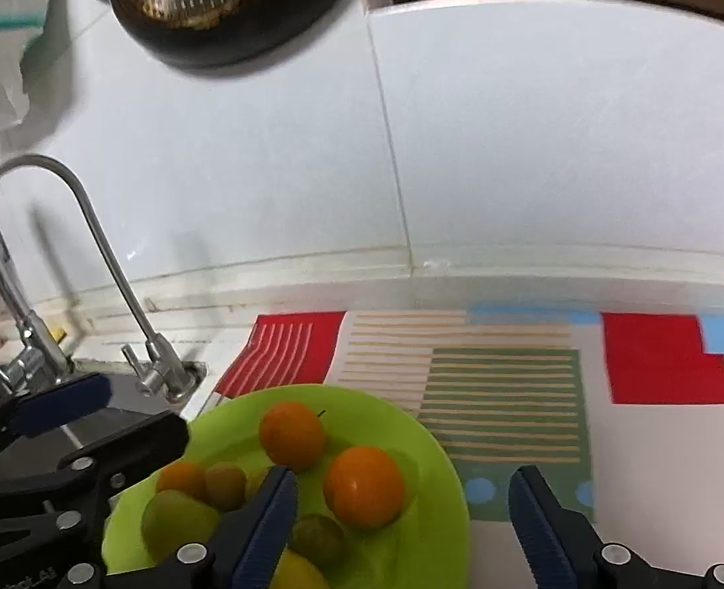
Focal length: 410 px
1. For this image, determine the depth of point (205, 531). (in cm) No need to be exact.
Around 17 centimetres.
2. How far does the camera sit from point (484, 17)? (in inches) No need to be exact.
Approximately 8 inches.
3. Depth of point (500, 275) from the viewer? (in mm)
I'd say 301 millimetres.
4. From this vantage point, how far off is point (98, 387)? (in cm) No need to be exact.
It's roughly 16 centimetres from the lens.
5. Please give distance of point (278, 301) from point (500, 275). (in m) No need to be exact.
Around 0.20 metres.
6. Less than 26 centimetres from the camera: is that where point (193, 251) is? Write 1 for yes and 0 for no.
0
